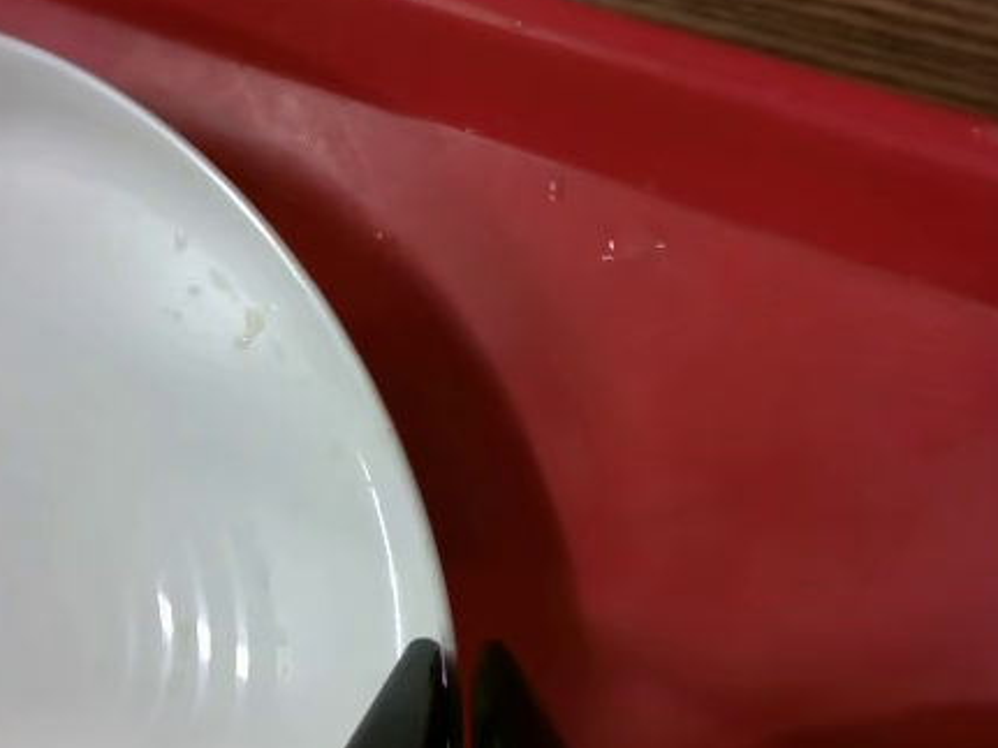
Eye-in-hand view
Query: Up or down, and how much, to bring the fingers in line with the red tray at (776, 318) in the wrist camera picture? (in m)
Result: 0.041 m up
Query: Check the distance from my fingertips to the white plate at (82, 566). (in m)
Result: 0.071 m
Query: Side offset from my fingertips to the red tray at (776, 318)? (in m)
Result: 0.041 m right
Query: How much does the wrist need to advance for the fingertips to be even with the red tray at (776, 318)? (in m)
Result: 0.020 m
